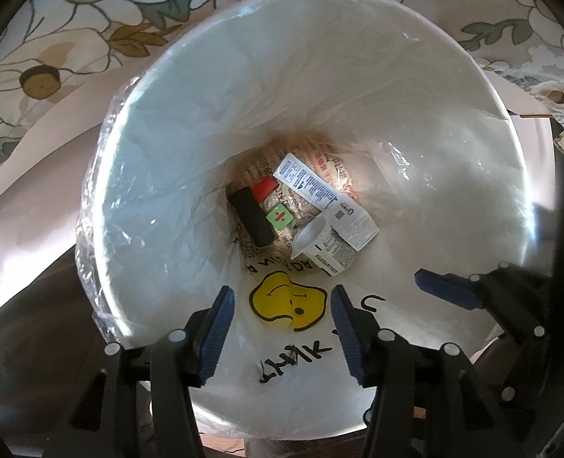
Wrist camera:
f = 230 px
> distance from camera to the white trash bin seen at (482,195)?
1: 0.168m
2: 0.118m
2
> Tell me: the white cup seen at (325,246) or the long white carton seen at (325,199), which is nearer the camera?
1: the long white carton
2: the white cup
2
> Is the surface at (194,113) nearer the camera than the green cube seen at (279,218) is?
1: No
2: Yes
2
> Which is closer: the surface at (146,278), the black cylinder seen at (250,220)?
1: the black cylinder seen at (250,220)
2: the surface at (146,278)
2
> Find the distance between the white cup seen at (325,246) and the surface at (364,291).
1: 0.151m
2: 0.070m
2
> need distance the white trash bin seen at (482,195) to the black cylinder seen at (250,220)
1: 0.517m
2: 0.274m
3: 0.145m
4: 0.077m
2
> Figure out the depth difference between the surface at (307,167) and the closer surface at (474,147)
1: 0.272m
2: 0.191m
2
